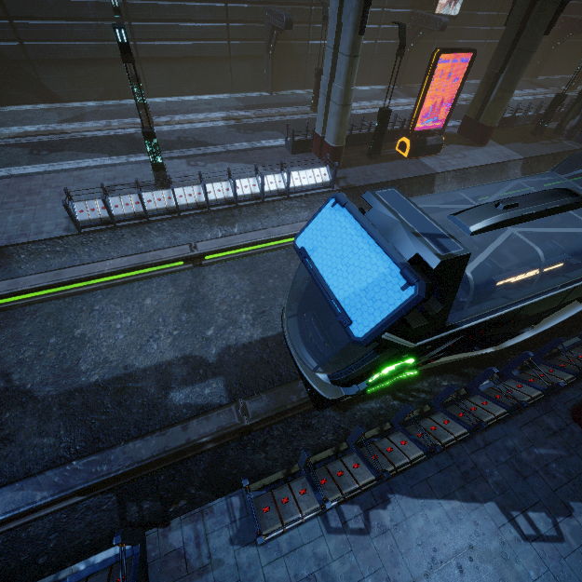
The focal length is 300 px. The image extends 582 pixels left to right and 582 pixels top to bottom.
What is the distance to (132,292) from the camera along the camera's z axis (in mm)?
10802

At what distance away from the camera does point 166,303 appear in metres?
10.6

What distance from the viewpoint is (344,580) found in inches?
212

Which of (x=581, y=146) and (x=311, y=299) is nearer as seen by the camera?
(x=311, y=299)

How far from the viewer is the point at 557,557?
228 inches

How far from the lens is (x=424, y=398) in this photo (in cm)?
819

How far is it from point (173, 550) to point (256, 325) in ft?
19.7

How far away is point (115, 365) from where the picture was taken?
352 inches

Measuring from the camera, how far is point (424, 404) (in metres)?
7.80

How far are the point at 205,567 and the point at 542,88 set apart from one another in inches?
1707

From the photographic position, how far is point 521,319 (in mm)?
7047

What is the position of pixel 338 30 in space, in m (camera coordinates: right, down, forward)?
(1.97, -10.84, 12.36)

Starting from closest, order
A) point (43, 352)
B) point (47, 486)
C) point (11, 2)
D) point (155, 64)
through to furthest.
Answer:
point (47, 486) → point (43, 352) → point (11, 2) → point (155, 64)

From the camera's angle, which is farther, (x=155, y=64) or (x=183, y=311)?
(x=155, y=64)

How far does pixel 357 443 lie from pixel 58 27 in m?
25.8

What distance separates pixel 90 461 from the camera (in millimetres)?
6660

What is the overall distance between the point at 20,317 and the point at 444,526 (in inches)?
520

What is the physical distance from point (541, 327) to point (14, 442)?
13.9 meters

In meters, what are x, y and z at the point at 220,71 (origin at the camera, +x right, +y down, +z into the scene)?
(-5.12, -15.88, 21.47)

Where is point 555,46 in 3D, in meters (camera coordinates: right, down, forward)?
(26.34, -24.42, 29.68)

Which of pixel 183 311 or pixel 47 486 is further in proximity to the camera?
pixel 183 311

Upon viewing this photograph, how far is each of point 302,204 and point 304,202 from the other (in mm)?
126

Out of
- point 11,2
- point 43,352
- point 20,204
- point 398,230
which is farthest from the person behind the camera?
point 11,2
